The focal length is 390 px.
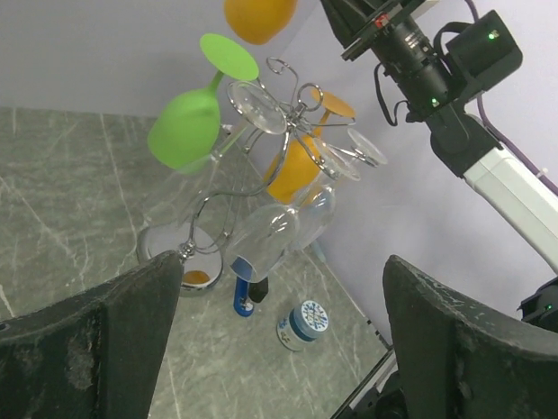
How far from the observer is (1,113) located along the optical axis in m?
0.638

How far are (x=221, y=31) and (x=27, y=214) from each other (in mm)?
501

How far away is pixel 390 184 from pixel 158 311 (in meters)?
0.777

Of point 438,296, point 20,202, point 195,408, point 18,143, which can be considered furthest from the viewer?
point 18,143

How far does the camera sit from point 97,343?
8.8 cm

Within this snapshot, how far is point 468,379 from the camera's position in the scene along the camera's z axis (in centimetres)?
7.3

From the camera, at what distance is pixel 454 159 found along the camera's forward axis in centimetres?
44.3

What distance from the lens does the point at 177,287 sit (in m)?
0.147

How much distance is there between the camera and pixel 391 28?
41.6 centimetres

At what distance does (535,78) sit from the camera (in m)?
0.669

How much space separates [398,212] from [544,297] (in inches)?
16.05

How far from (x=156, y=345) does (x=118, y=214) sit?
1.856 feet

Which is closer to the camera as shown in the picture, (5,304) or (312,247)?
(5,304)

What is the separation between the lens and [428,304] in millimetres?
96

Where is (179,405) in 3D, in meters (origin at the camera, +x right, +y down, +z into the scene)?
(-0.127, 0.252, 0.500)

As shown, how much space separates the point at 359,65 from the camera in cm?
85.1

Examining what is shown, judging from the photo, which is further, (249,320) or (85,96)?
(85,96)

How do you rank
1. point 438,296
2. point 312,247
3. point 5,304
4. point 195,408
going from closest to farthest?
point 438,296
point 5,304
point 195,408
point 312,247

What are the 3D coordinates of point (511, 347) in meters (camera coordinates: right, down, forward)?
(0.038, 0.023, 0.062)

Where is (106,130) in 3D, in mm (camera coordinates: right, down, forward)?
(-329, -152, 759)

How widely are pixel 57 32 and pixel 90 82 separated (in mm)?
113

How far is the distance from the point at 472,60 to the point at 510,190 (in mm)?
151

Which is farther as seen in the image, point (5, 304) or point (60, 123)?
point (60, 123)
